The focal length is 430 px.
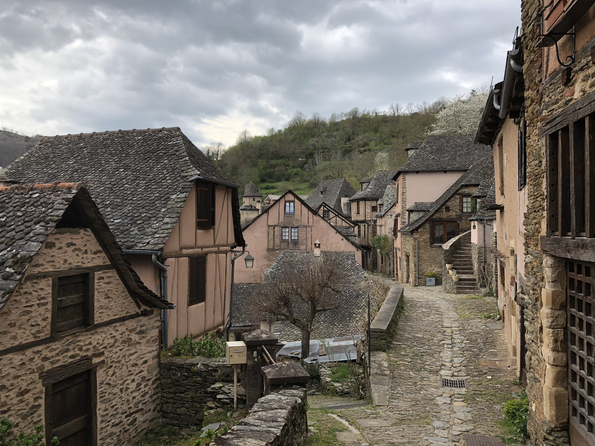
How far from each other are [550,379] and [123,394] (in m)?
7.21

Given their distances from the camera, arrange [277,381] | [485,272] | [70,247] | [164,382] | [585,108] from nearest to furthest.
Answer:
[585,108] → [277,381] → [70,247] → [164,382] → [485,272]

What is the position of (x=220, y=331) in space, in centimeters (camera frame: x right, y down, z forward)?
(-236, 332, 1303)

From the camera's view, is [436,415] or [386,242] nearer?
[436,415]

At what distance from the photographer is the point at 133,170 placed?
12484mm

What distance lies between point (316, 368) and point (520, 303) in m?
7.07

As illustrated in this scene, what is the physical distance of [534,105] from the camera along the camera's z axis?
575 cm

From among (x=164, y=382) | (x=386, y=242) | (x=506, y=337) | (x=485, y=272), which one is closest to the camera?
(x=164, y=382)

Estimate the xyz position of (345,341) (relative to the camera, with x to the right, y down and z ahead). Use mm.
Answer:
(1987, 4954, 17812)

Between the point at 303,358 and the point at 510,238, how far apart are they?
957cm

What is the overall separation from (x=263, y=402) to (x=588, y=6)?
17.0 ft

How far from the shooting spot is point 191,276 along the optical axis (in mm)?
11531

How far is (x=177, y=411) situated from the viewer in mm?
9000

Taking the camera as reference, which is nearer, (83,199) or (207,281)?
(83,199)

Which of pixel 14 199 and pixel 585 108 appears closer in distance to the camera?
pixel 585 108

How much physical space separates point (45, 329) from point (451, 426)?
6.66 m

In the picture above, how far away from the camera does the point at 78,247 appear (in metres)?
7.34

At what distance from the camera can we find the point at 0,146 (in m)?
29.6

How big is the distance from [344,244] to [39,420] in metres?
23.2

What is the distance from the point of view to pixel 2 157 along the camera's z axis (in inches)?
1080

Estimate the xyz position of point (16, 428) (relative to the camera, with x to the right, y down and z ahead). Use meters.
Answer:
(-4.04, 2.96, 6.14)

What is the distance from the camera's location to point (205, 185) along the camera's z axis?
40.1 ft

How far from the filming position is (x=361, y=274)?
23391 mm
